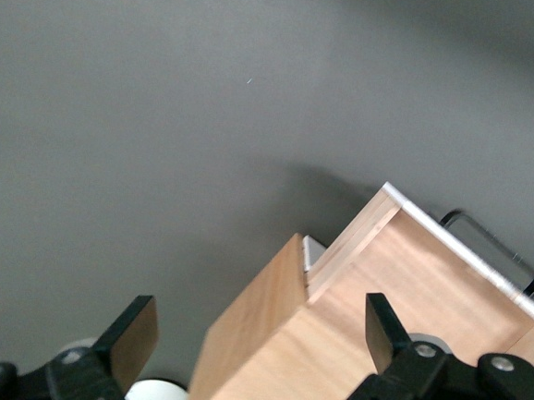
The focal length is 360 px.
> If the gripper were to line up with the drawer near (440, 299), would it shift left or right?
right
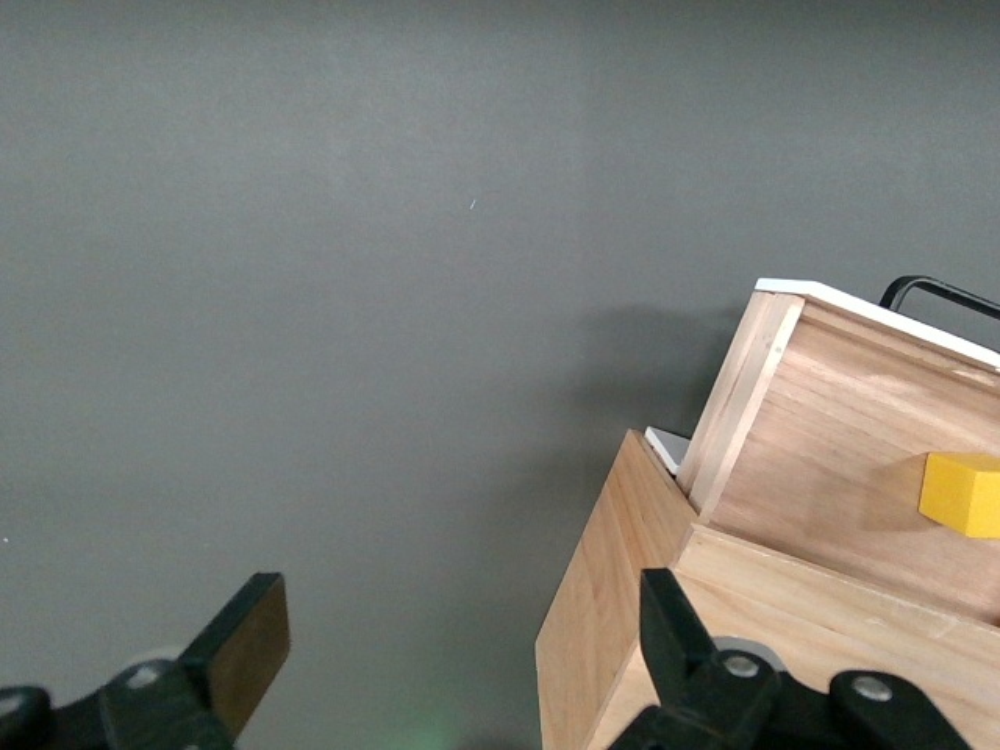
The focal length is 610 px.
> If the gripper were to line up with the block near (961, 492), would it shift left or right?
right
